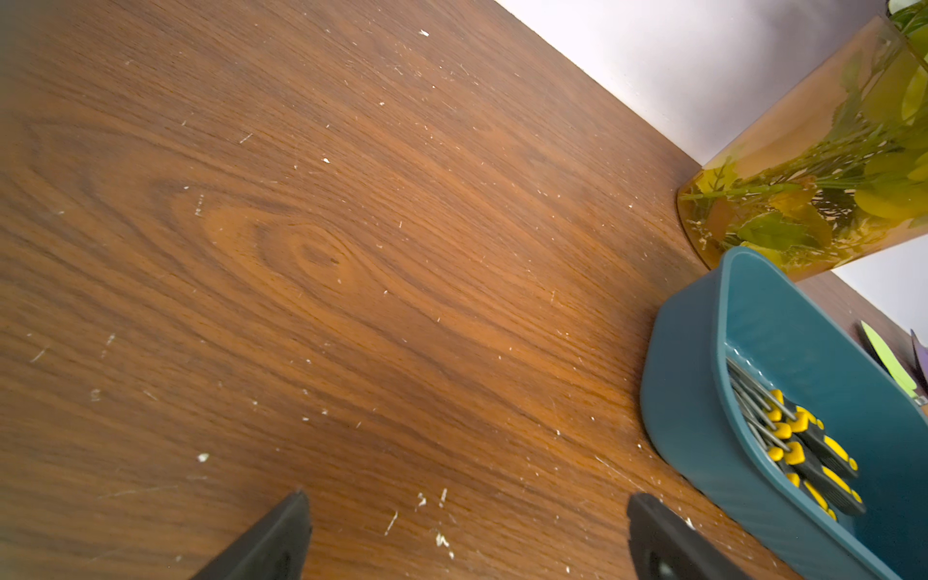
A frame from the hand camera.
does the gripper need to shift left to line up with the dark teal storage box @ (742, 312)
No.
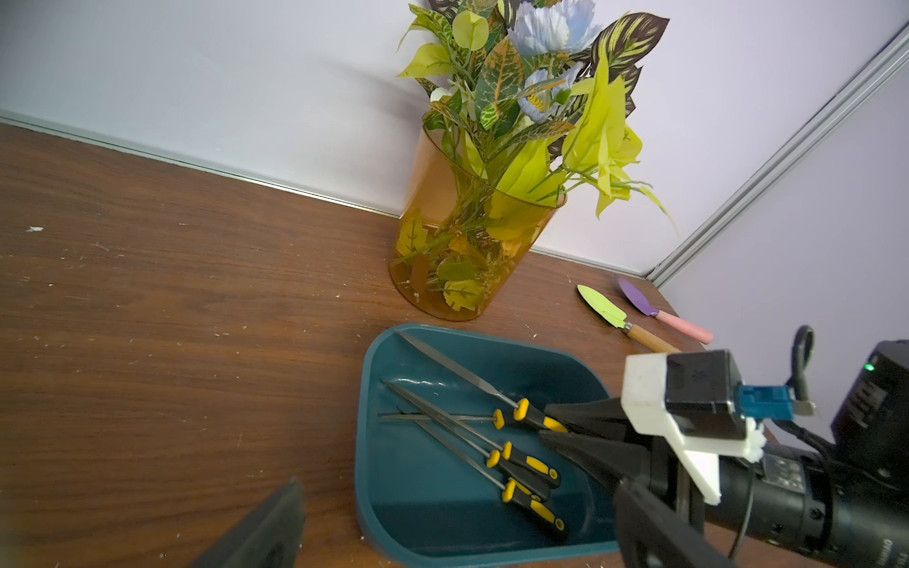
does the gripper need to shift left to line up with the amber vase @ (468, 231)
No.
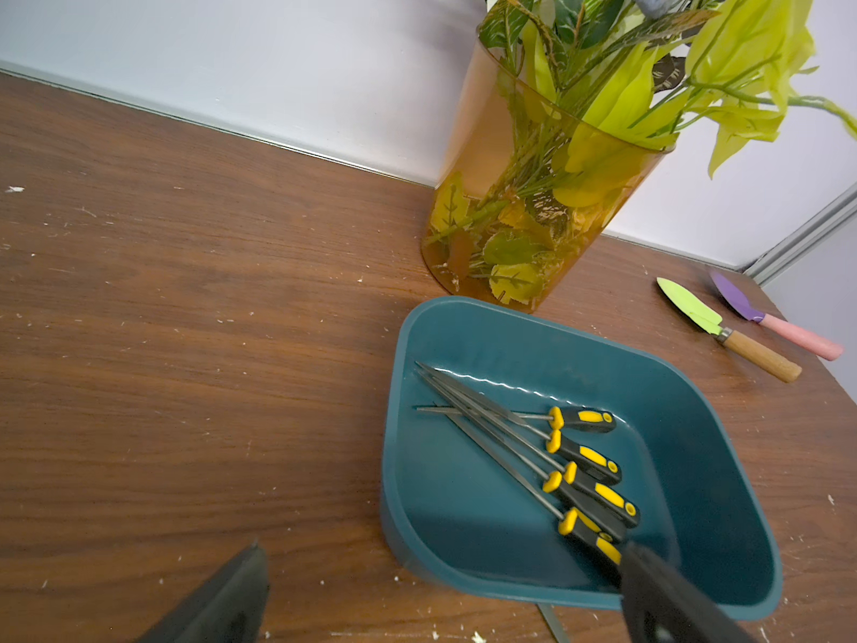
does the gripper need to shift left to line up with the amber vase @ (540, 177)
No.
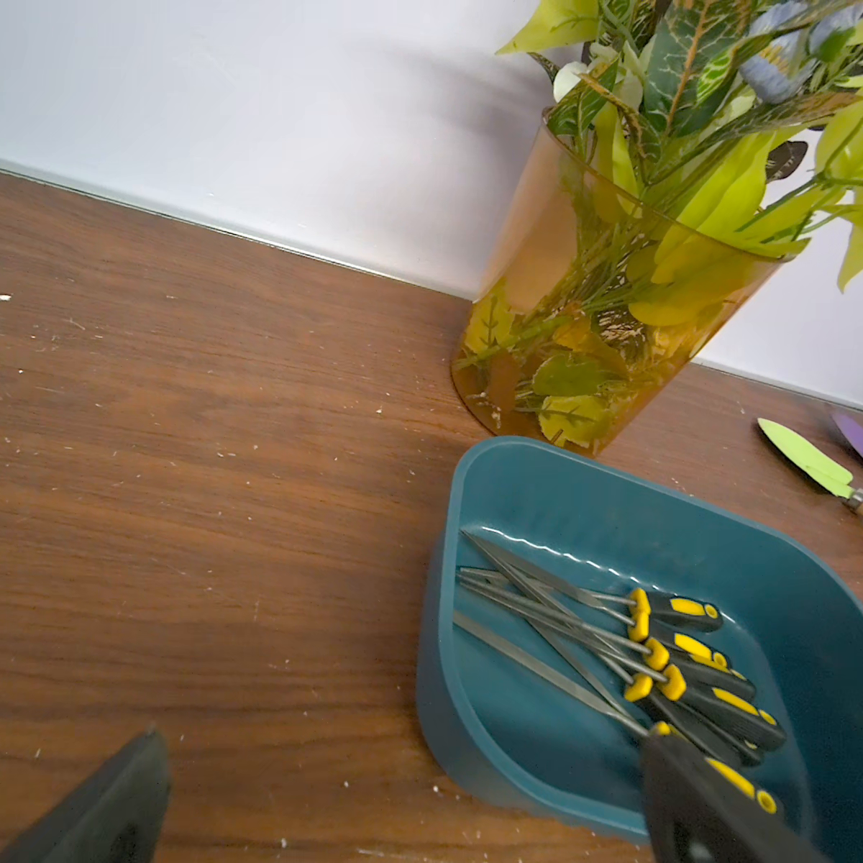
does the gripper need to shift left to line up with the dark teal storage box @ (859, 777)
No.
